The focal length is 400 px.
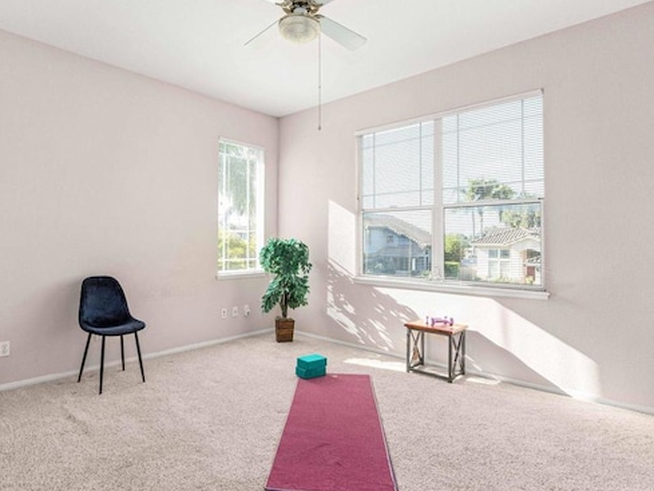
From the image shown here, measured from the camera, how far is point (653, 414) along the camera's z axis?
3143 mm

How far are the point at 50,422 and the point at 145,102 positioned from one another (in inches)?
124

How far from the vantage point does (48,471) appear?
2012mm

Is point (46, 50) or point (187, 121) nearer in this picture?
point (46, 50)

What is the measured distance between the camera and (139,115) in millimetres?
4068

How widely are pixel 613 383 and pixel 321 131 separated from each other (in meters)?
3.90

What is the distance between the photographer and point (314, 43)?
3644 mm

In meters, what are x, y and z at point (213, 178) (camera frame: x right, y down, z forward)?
(-1.40, -0.81, 4.81)

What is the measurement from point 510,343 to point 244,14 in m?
3.58

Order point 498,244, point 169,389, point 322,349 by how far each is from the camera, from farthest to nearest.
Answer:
point 322,349 → point 498,244 → point 169,389

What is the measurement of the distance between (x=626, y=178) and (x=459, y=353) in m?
1.98

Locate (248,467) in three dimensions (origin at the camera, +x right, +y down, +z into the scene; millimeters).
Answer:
(-445, 1242, 2163)

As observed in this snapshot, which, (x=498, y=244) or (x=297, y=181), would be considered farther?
(x=297, y=181)

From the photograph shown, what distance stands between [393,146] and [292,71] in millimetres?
1374

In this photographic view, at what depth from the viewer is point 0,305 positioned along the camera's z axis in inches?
122

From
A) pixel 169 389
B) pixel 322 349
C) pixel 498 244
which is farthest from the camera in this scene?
pixel 322 349

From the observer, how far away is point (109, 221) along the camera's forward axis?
382 centimetres

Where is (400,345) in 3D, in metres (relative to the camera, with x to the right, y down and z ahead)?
(0.80, 1.11, 4.49)

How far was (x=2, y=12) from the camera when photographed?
9.58ft

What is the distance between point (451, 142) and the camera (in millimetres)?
4214

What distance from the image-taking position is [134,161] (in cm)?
402

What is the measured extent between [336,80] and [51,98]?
2790mm

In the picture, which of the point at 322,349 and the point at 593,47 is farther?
the point at 322,349
